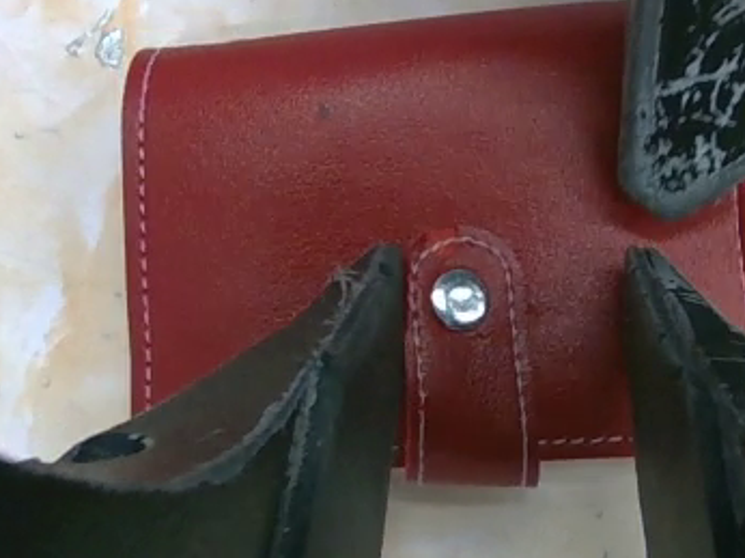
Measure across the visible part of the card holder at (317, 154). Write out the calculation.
True size ≈ 7.6 cm
Edges: (414, 19), (460, 482)
Apparent size = √((460 − 414)² + (482 − 19)²) = 465 px
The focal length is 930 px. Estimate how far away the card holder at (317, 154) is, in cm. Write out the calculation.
Distance = focal length × true size / apparent size = 930 × 7.6 / 465 = 15.2 cm
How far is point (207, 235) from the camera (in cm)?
15.2
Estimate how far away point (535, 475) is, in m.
0.15
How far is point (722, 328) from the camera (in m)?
0.11
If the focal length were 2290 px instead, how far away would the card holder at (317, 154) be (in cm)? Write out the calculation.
Distance = focal length × true size / apparent size = 2290 × 7.6 / 465 = 37.4 cm
